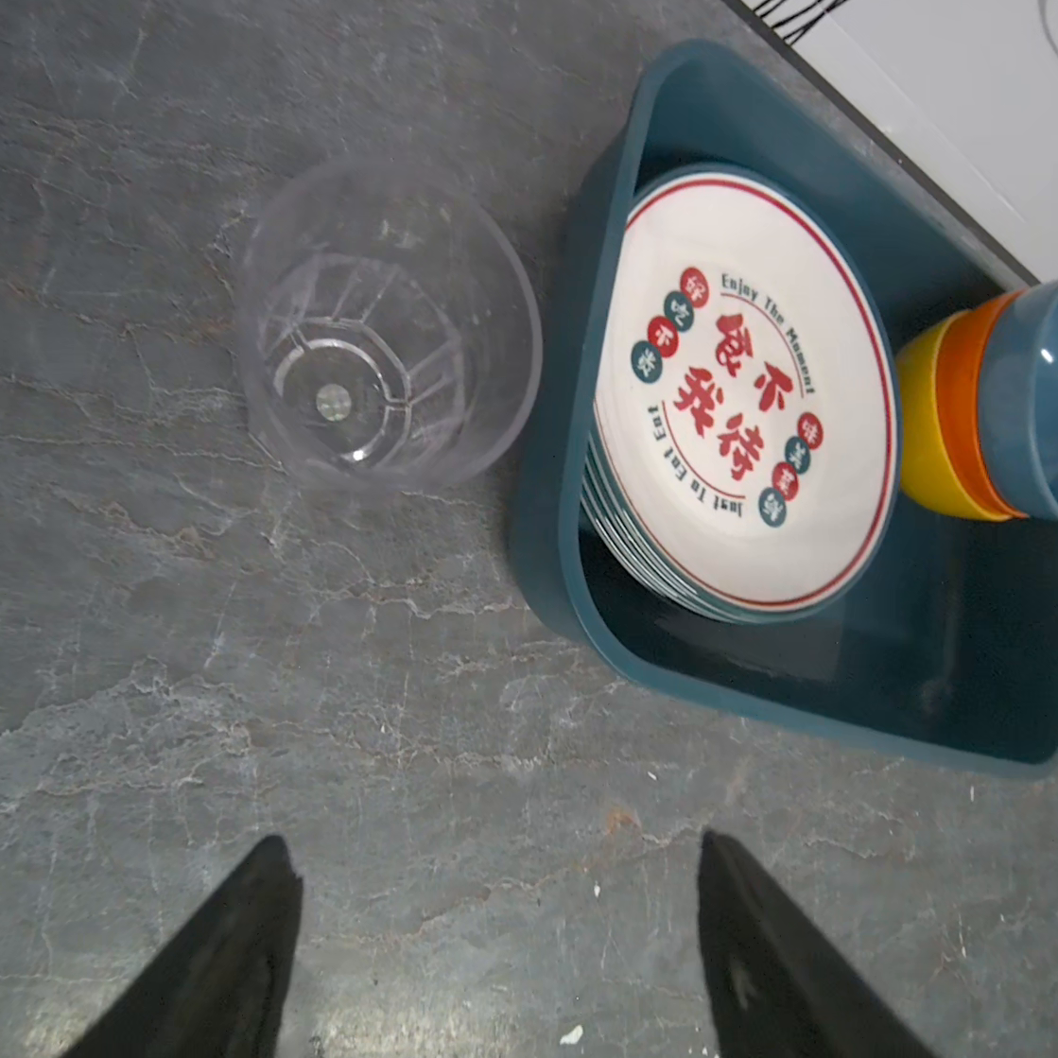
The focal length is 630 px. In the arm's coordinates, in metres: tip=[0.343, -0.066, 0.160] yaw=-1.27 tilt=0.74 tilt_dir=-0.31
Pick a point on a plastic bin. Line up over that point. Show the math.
Plastic bin: at (557, 512)
Spot straight below the gripper: (295, 701)
Gap right in the picture ≈ 0.067 m
Gap up in the picture ≈ 0.061 m
Picture right, in the arm's axes = (cos(yaw), sin(yaw)) = (cos(-1.27), sin(-1.27)) = (0.296, -0.955)
Picture up, in the arm's axes = (-sin(yaw), cos(yaw)) = (0.955, 0.296)
Move = gap right × picture right + gap up × picture up = 0.067 × (0.296, -0.955) + 0.061 × (0.955, 0.296) = (0.078, -0.046) m
Target = tip + move = (0.343, -0.066) + (0.078, -0.046) = (0.421, -0.112) m
Distance to move = √(0.078² + (-0.046)²) = 0.091 m
Already lined up (within 0.02 m)? 0.091 ≥ 0.02, so no
